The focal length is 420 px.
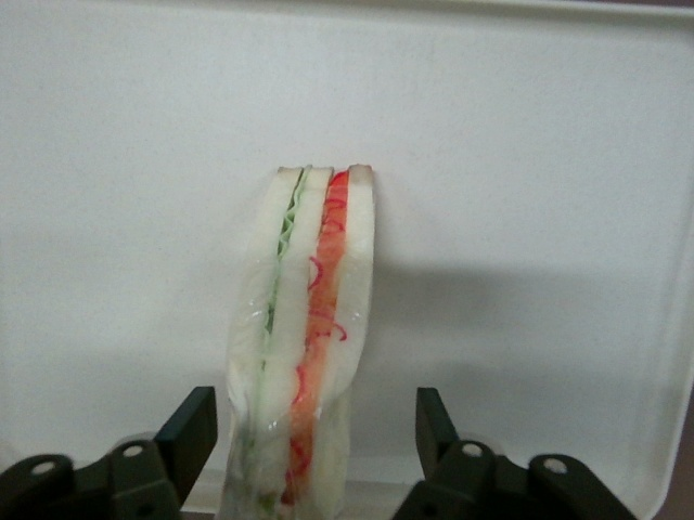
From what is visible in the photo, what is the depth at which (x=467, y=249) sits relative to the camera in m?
0.210

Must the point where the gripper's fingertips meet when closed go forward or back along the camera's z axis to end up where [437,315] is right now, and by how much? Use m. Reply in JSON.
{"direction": "forward", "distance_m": 0.053}

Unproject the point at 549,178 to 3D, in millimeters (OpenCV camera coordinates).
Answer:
(97, -42, 203)

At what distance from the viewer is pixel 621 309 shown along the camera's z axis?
21.5cm

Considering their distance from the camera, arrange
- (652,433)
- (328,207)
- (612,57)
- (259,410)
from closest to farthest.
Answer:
(259,410)
(328,207)
(612,57)
(652,433)

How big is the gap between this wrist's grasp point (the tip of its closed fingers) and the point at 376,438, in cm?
8.3

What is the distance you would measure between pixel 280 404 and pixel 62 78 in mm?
187

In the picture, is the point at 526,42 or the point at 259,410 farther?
the point at 526,42

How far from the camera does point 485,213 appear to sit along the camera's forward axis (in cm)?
20.7

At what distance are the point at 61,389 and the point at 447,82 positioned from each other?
256 millimetres

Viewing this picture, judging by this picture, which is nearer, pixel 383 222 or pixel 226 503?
pixel 226 503

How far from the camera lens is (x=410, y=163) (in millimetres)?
203

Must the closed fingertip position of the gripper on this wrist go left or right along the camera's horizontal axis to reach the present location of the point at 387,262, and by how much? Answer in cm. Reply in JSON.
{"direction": "right", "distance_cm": 3.1}

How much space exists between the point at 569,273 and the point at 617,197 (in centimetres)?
4.3

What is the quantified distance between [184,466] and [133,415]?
13.1cm

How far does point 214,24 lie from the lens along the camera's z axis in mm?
192

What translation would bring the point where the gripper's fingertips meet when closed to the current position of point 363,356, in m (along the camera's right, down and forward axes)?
(0.019, -0.004, 0.057)

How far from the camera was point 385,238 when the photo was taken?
0.687ft

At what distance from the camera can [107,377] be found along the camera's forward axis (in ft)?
0.739

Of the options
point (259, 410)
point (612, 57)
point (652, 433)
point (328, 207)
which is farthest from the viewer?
point (652, 433)

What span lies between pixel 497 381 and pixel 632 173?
0.123 m

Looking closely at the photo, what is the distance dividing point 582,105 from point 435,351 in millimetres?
139

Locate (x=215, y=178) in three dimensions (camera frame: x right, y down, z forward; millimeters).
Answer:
(-66, -43, 205)

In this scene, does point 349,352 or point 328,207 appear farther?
point 328,207

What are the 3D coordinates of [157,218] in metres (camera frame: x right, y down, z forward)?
(-0.096, -0.024, 0.209)

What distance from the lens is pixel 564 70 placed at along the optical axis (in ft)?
0.638

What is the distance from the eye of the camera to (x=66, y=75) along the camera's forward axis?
0.197 metres
